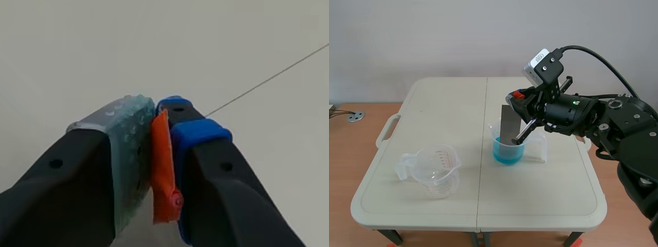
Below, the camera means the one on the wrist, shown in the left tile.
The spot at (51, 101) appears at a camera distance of 12.4 in.
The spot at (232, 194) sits 3.2 in from the camera.
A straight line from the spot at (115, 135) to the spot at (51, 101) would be 8.6 in long.
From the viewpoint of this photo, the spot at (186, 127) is 4.2 in away.
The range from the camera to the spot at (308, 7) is 16.7 in.
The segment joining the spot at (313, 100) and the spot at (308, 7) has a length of 4.6 in.
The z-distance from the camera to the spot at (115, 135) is 4.2 in.
